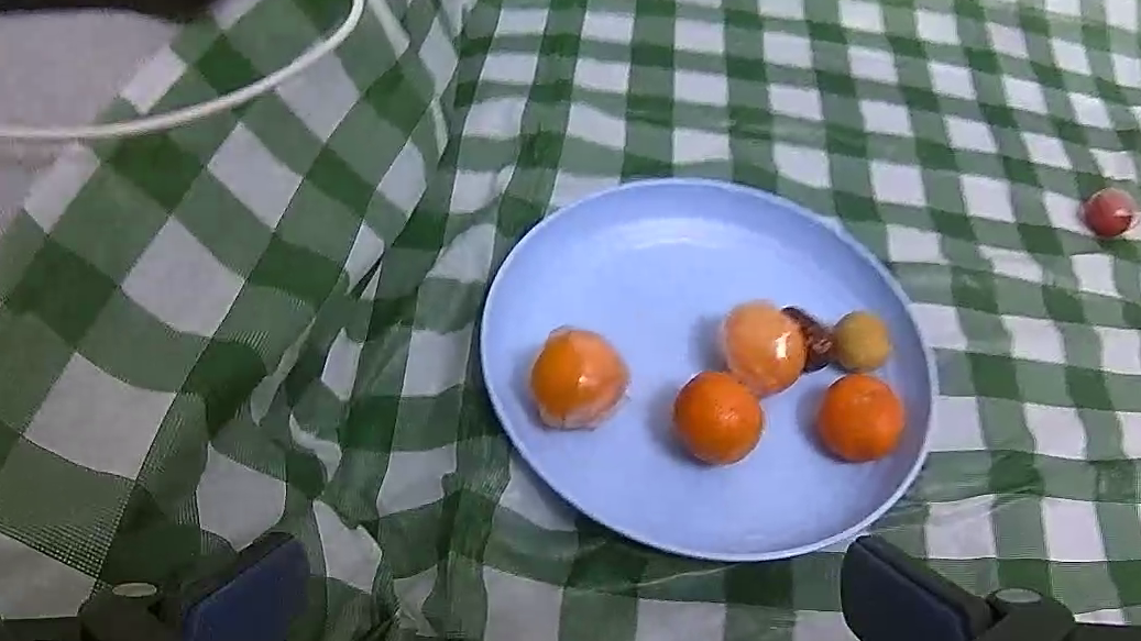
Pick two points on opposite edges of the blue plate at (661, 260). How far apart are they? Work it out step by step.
Physical span ≈ 19.9 cm
Opposite edges: (480, 313), (932, 426)
Apparent span = sqrt((932 - 480)^2 + (426 - 313)^2) = 466 px
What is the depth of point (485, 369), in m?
0.32
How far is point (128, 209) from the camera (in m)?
0.22
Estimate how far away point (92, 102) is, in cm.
22.5
